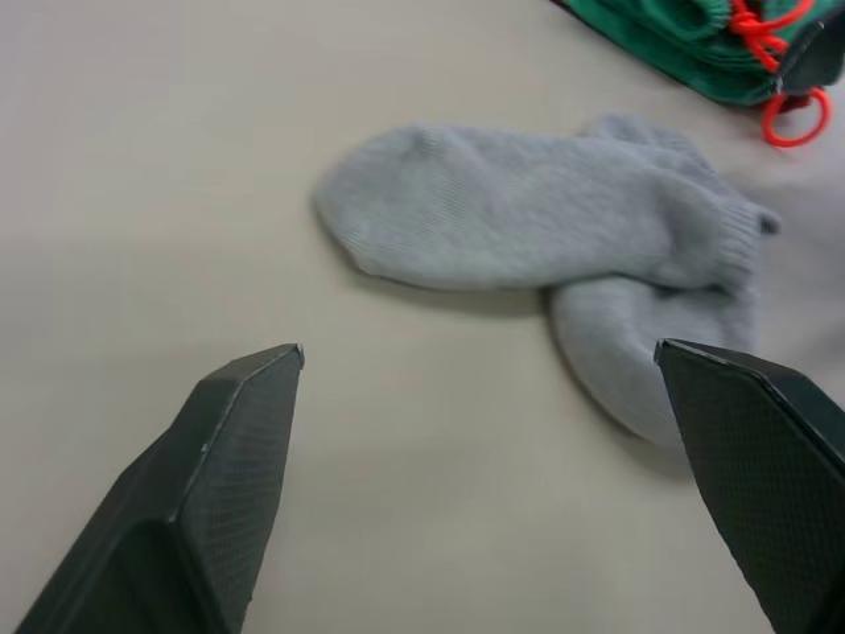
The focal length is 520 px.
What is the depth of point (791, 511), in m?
0.064
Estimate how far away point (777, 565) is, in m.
0.066
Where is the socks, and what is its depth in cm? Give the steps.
Pixel: (541, 231)
Edges: (396, 129), (753, 342)
Span in the image = √((753 − 396)² + (342 − 129)²) = 416 px
Real span ≈ 14.3 cm
Distance = focal length × real span ÷ span in the image = 520 × 14.3 ÷ 416 = 17.9 cm
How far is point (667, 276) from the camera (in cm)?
18.0
